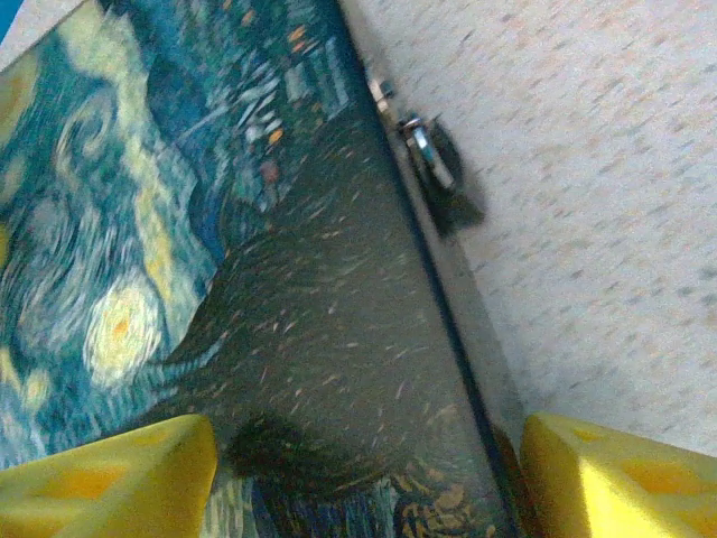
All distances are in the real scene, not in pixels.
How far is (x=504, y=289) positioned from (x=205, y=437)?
116 millimetres

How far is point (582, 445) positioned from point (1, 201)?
0.21 m

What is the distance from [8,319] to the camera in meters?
0.15

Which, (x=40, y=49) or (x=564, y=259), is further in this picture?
(x=40, y=49)

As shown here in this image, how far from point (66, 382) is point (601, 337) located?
0.17m

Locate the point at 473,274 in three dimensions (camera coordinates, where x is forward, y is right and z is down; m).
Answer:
(0.170, 0.044, 0.000)

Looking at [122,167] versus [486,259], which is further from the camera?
[486,259]

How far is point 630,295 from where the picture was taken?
14.5 centimetres

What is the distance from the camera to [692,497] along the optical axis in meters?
0.06

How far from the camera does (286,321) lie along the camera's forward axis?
10.3 centimetres

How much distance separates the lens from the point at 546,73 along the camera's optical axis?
178mm

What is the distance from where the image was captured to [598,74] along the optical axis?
16.8 centimetres

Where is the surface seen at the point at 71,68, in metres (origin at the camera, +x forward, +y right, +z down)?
(0.170, -0.113, -0.080)

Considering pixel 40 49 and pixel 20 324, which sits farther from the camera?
pixel 40 49

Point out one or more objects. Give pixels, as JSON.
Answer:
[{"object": "tiny padlock", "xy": [429, 157]}]

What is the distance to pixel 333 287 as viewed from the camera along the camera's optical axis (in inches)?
3.94

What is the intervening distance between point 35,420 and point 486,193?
0.17 m

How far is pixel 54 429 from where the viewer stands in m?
0.12
